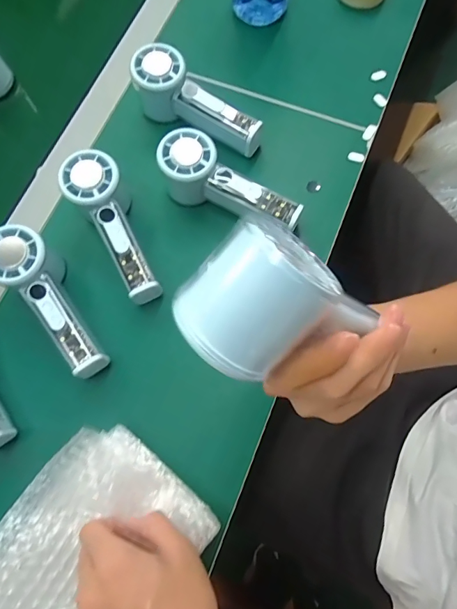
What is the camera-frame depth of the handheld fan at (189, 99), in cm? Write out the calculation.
Edges: (132, 55), (251, 158)
True span across the view ≈ 17.2 cm
Apparent span = √((251 - 132)² + (158 - 55)²) = 157 px
Focal length ≈ 420 px
Depth = focal length · true span / apparent span = 420 · 17.2 / 157 = 46.0 cm
